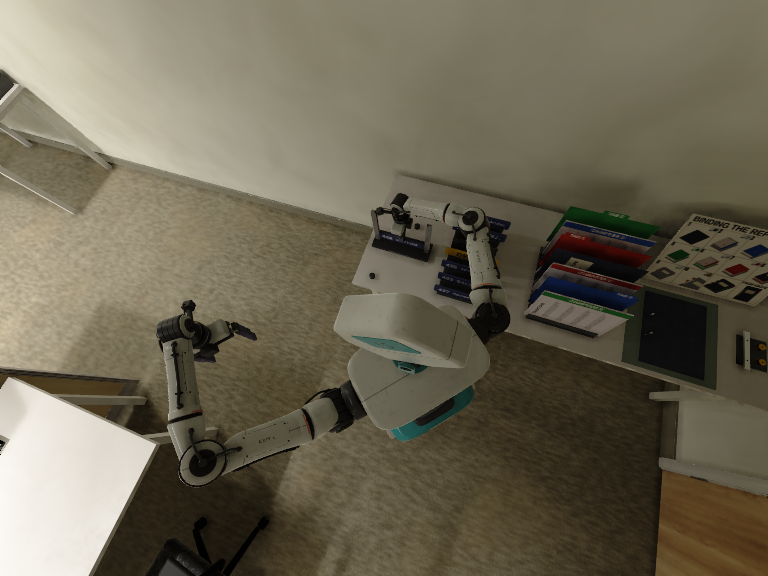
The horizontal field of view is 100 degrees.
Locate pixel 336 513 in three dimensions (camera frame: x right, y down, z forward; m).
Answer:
(-0.266, 1.262, 1.805)

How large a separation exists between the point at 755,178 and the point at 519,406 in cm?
143.1

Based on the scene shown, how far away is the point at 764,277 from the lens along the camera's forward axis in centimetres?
121.6

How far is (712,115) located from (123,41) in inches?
89.61

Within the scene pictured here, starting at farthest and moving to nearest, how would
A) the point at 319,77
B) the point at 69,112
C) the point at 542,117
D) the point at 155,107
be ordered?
the point at 69,112, the point at 155,107, the point at 319,77, the point at 542,117

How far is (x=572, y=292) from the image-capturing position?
118.8 centimetres

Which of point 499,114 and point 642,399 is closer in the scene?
point 499,114

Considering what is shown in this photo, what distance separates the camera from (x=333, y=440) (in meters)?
1.933

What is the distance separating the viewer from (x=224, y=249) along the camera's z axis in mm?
2435

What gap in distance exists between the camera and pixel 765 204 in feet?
3.723

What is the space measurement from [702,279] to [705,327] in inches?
7.52

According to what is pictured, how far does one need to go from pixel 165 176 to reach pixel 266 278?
1.348 meters

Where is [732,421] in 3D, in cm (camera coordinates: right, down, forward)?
(157.5, 60.3, 145.8)

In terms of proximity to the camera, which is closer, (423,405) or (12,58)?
(423,405)

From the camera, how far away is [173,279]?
2.380m

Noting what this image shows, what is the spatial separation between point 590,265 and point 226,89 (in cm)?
175.0

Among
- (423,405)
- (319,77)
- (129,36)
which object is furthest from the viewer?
(129,36)

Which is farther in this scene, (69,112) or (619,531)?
(69,112)

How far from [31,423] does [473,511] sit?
210.9 cm

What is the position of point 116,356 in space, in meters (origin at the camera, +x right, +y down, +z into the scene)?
(-1.833, 0.469, 2.211)

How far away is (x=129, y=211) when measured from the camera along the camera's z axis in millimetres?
2621

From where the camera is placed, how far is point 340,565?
1.723m

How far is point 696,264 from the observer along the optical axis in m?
1.265
